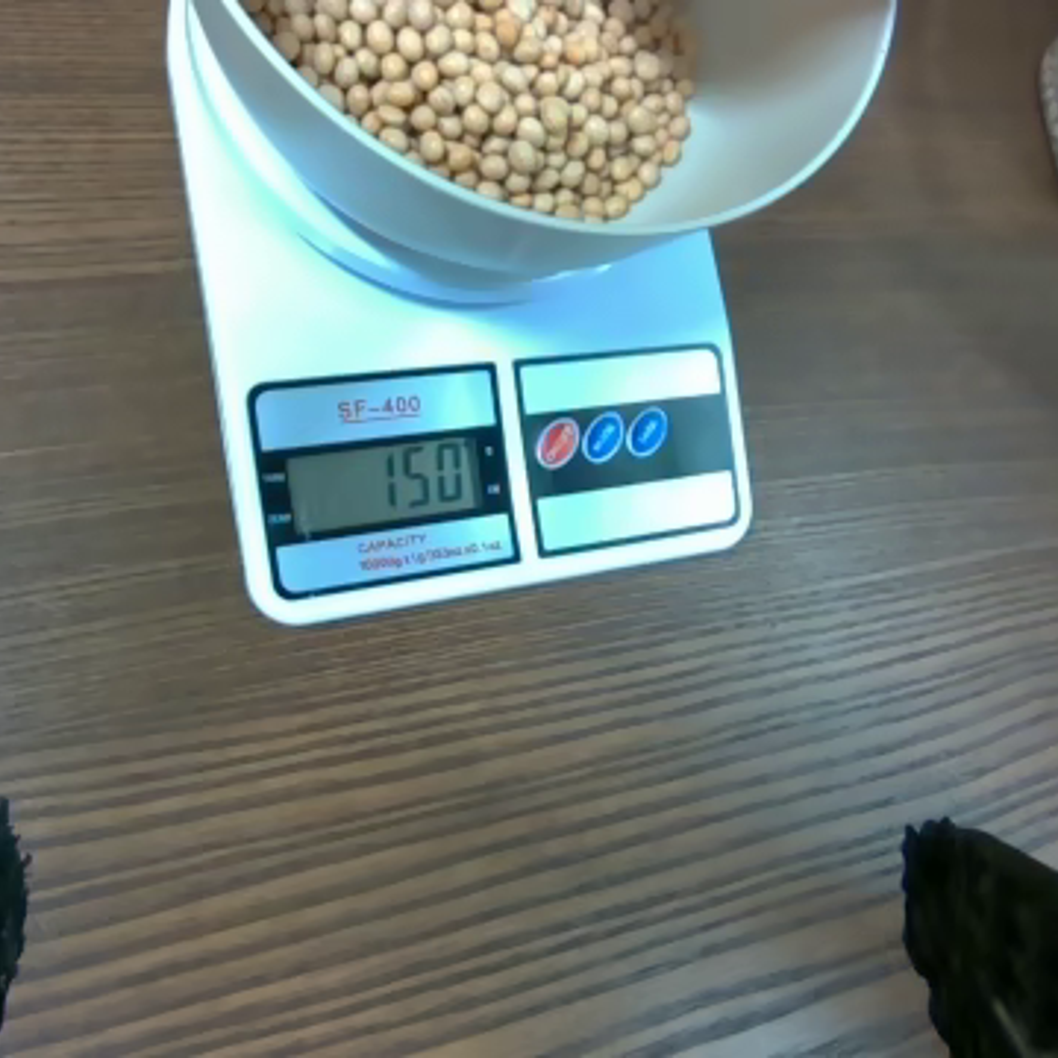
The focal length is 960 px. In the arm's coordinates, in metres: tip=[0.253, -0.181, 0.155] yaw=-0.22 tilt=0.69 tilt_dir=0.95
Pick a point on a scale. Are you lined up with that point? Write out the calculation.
Scale: pixel (501, 456)
Spot straight below the gripper: (291, 760)
Offset right in the picture ≈ 0.051 m
Offset up in the picture ≈ 0.082 m
Picture right, in the arm's axes = (cos(yaw), sin(yaw)) = (cos(-0.22), sin(-0.22)) = (0.976, -0.218)
Picture up, in the arm's axes = (-sin(yaw), cos(yaw)) = (0.218, 0.976)
Move = offset right × picture right + offset up × picture up = 0.051 × (0.976, -0.218) + 0.082 × (0.218, 0.976) = (0.068, 0.069) m
Goal = tip + move = (0.253, -0.181) + (0.068, 0.069) = (0.321, -0.112) m
Distance to move = √(0.068² + 0.069²) = 0.097 m
Lined up (within 0.02 m)? 0.097 ≥ 0.02, so no
